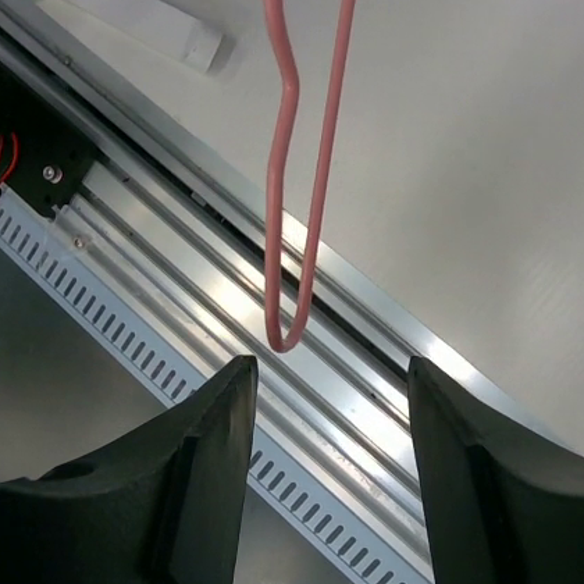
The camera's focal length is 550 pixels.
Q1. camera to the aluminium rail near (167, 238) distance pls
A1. ~39.6 cm

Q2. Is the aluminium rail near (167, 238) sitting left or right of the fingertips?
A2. Left

